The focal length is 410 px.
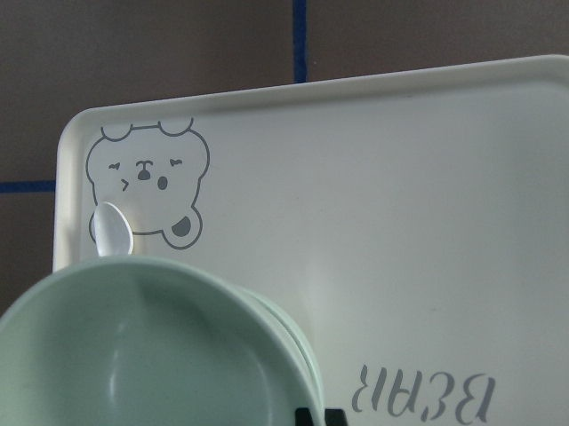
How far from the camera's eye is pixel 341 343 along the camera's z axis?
0.26 m

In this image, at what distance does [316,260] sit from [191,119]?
5.61 inches

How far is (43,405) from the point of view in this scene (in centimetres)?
19.1

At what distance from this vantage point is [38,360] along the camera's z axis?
0.625 feet

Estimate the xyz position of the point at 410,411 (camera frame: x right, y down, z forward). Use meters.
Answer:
(0.075, 0.121, 0.249)

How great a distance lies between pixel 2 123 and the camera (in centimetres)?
37.4

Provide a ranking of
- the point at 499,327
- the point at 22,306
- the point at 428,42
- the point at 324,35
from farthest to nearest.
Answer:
1. the point at 324,35
2. the point at 428,42
3. the point at 499,327
4. the point at 22,306

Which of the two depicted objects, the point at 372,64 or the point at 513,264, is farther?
the point at 372,64

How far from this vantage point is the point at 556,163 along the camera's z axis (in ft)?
0.77

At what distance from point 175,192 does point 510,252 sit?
0.751 ft

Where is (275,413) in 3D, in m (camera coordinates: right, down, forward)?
(-0.005, 0.097, 0.197)

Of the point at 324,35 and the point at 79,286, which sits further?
the point at 324,35

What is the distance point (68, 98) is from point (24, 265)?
0.491 ft

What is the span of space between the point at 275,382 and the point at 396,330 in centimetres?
8.9

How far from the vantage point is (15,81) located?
37.3cm

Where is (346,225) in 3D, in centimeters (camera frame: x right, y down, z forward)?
(4.0, 0.9, 26.9)

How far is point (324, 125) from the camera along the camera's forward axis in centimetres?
27.8

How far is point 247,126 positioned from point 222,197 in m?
0.05

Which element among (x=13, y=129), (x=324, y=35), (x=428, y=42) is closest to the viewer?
(x=428, y=42)

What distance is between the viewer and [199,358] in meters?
0.20

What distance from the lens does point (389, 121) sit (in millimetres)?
265

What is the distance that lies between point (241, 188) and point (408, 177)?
4.52 inches

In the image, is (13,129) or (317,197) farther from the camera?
(13,129)
